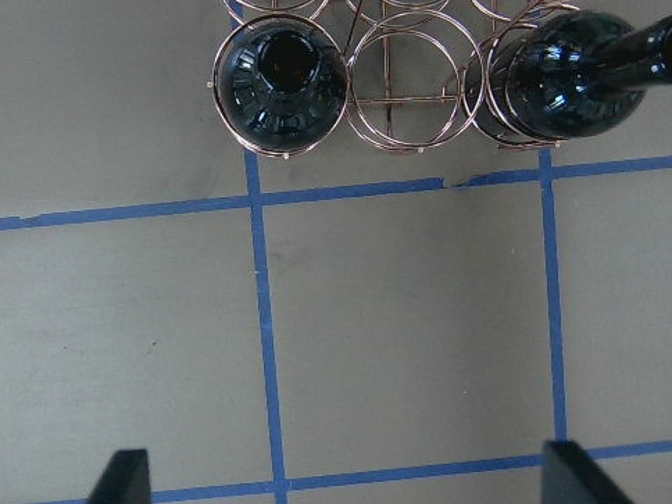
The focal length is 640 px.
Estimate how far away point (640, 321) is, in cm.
53.4
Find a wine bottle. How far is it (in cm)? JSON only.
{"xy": [578, 72], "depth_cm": 34.0}
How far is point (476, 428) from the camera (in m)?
0.54
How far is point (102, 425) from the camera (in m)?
0.53
